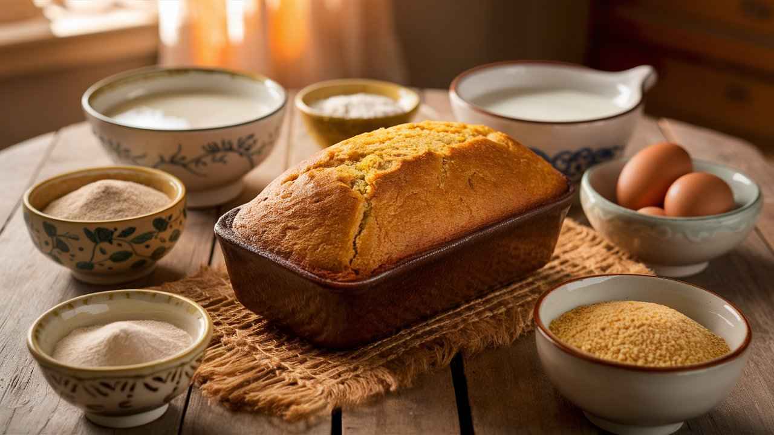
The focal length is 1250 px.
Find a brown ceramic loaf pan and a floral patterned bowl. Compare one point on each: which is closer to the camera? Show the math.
Brown ceramic loaf pan: at (392, 285), depth ≈ 83.6 cm
Floral patterned bowl: at (190, 147), depth ≈ 104.8 cm
Depths: 83.6 < 104.8
Answer: brown ceramic loaf pan
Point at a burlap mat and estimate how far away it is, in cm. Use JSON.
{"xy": [373, 366], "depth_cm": 83.3}
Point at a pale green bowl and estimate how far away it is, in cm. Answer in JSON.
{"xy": [667, 231], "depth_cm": 96.1}
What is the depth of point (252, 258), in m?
0.85
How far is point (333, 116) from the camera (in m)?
1.11
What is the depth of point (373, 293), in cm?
82.5
